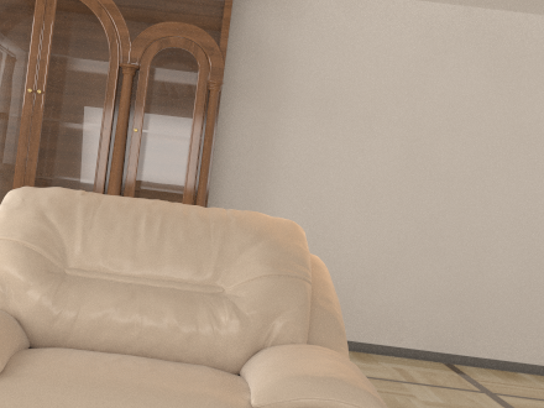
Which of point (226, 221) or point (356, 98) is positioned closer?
point (226, 221)

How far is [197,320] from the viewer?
311cm

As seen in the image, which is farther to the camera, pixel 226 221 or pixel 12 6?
pixel 12 6

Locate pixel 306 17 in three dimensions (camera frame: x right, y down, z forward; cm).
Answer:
(22, -121, 715)

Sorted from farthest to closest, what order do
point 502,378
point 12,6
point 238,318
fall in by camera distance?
point 502,378 > point 12,6 > point 238,318

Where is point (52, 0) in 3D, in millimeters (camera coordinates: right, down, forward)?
(-1312, -1220, 6455)

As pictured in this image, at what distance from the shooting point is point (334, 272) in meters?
7.20

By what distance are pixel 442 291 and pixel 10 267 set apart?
4563 millimetres

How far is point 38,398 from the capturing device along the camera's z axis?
2.57 meters

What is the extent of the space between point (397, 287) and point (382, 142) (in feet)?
3.08

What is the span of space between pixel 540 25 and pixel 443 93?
2.50 ft

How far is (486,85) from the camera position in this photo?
285 inches

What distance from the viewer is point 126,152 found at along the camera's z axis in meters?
6.58

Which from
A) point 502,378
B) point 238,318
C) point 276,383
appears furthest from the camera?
point 502,378

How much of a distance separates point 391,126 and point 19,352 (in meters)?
4.66

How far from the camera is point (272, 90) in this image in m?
7.14

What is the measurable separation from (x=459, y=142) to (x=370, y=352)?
4.83 ft

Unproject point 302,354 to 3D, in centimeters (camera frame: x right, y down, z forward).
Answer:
(8, 39, 287)

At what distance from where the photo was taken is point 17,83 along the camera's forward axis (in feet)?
21.2

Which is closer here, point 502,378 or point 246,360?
point 246,360

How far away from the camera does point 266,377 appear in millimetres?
2715

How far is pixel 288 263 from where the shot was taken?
10.6 ft

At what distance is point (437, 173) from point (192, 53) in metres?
1.83
